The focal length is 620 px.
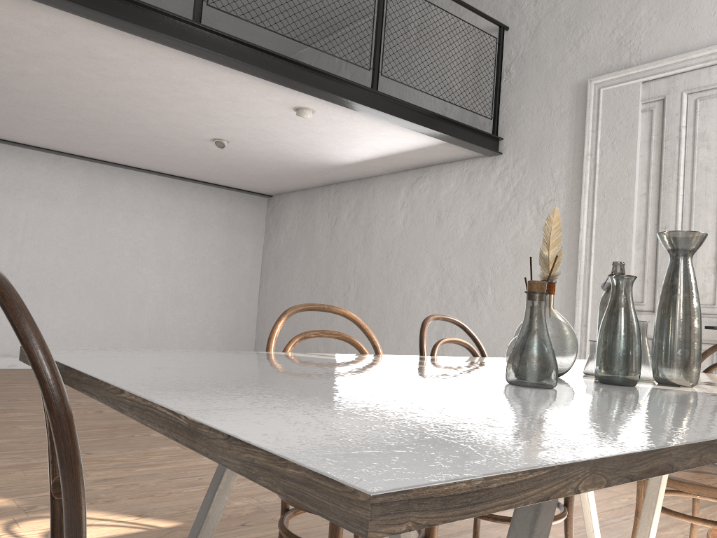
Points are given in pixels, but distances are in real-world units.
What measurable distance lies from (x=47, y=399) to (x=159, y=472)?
9.09 feet

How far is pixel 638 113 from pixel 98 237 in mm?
5956

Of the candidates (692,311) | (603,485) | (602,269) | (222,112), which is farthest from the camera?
(222,112)

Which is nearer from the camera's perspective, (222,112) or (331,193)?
(222,112)

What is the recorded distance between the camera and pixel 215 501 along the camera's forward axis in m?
1.32

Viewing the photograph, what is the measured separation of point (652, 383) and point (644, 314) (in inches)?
129

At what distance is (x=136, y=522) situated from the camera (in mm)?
2482

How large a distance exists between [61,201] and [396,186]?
3.87m

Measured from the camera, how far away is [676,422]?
87cm

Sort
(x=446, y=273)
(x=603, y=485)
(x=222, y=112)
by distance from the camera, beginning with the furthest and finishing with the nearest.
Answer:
(x=446, y=273)
(x=222, y=112)
(x=603, y=485)

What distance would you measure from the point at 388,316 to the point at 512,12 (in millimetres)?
3210

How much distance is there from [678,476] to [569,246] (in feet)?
10.6

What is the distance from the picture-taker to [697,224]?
4336mm

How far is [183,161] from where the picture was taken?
7040 mm

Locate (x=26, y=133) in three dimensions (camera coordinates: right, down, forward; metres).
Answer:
(-3.38, -1.43, 6.32)

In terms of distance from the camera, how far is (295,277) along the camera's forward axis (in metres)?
8.14

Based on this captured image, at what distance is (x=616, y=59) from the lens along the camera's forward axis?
490 centimetres

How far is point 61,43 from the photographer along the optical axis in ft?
13.0

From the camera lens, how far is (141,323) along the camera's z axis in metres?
7.76

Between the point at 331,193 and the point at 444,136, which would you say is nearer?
the point at 444,136

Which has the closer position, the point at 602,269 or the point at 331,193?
the point at 602,269

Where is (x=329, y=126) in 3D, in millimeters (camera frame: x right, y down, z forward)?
(-247, -1256, 5277)

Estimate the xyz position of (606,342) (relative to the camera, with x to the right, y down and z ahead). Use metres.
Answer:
(0.57, 0.16, 1.43)
